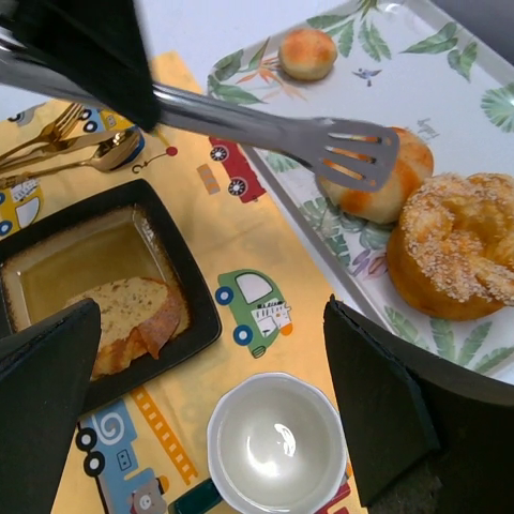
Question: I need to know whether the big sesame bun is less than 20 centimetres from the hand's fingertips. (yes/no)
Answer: No.

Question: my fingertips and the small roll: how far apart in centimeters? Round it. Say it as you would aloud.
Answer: Forty-two centimetres.

